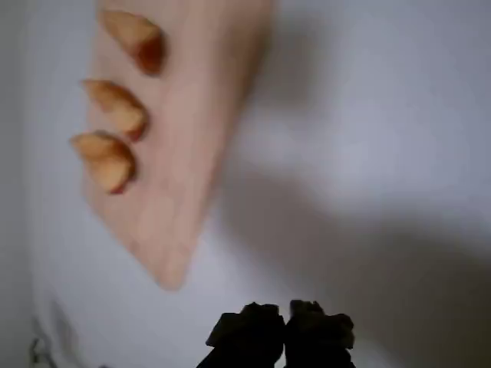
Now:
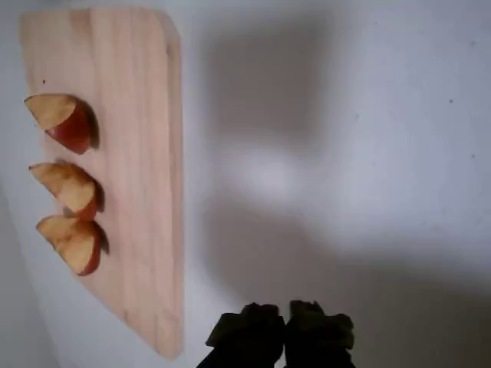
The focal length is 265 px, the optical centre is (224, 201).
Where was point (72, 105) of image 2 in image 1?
[151, 28]
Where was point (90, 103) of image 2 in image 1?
[168, 31]
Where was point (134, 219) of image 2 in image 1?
[174, 155]
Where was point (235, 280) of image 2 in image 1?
[256, 230]
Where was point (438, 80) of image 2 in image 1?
out of view
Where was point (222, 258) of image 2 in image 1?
[249, 208]
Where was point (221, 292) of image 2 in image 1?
[237, 239]
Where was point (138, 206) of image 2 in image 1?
[182, 143]
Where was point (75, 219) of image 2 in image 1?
[112, 142]
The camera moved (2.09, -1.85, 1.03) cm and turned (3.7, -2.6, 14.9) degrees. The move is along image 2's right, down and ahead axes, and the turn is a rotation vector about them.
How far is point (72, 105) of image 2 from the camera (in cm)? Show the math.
Match in image 1: (151, 28)
Lens distortion: small
Without the rotation = (151, 28) rotated by (-3.7, 2.6, -14.9) degrees = (128, 75)
Parallax in x = 128 - 72 = 56 px
Pixels from centre = 128 - 224 = -96 px
Depth = (focal length × move right - pixels from centre × move ahead) / parallax = (265 × 2.09 - (-96) × 1.03) / 56 = (553.85 - (-98.88)) / 56 = 652.73 / 56 = 11.7 cm
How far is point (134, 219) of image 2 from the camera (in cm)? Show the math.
Match in image 1: (174, 155)
Lens distortion: small
Without the rotation = (174, 155) rotated by (-3.7, 2.6, -14.9) degrees = (179, 185)
Parallax in x = 179 - 134 = 45 px
Pixels from centre = 179 - 224 = -45 px
Depth = (focal length × move right - pixels from centre × move ahead) / parallax = (265 × 2.09 - (-45) × 1.03) / 45 = (553.85 - (-46.35)) / 45 = 600.2 / 45 = 13.3 cm
